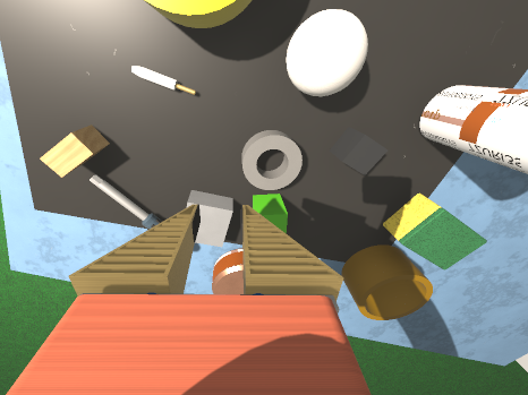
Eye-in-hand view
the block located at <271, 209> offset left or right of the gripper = Right: 0.045 m
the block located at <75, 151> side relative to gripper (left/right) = Left
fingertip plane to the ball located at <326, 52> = 0.052 m
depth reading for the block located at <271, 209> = 0.221 m
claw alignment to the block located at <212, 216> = Left: 0.017 m, down: 0.063 m
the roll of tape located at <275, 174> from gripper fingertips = 0.111 m
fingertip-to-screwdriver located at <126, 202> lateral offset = Left: 0.112 m
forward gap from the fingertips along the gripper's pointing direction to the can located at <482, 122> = 0.054 m
